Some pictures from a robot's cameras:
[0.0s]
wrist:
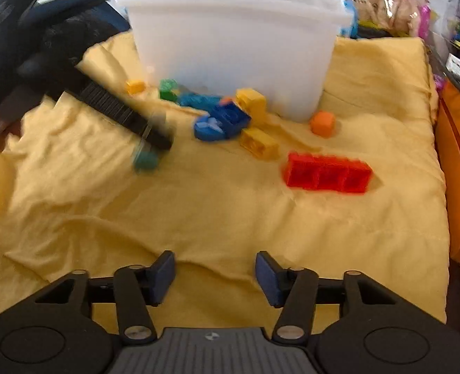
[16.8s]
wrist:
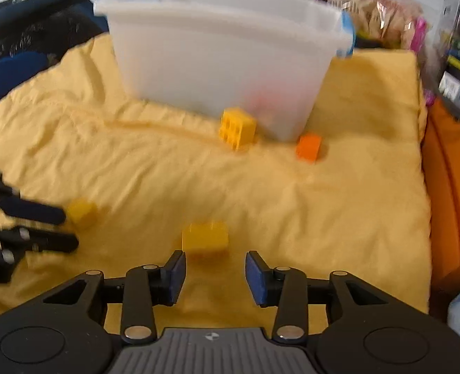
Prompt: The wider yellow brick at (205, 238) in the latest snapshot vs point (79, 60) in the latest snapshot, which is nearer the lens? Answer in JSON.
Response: {"value": "wider yellow brick at (205, 238) in the latest snapshot"}

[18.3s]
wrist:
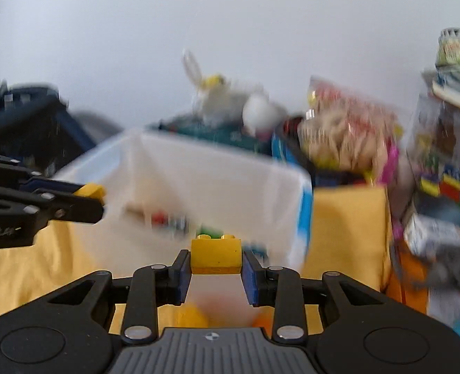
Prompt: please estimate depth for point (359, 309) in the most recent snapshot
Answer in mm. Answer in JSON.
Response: {"value_mm": 62}

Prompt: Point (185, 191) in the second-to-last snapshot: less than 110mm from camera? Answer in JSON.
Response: {"value": false}

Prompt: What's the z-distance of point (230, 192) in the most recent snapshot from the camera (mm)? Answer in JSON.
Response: {"value_mm": 367}

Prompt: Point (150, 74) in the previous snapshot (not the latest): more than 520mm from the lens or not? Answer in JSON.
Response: {"value": false}

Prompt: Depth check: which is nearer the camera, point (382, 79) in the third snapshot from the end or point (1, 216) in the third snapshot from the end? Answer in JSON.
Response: {"value": "point (1, 216) in the third snapshot from the end"}

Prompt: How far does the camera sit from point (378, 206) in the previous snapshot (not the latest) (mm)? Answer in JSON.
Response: {"value_mm": 226}

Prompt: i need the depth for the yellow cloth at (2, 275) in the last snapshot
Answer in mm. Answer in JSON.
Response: {"value_mm": 245}

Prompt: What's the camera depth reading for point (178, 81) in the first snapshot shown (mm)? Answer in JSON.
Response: {"value_mm": 312}

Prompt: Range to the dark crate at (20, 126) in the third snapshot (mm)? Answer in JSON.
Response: {"value_mm": 479}

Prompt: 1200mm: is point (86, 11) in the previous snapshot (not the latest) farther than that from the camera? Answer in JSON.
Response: {"value": false}

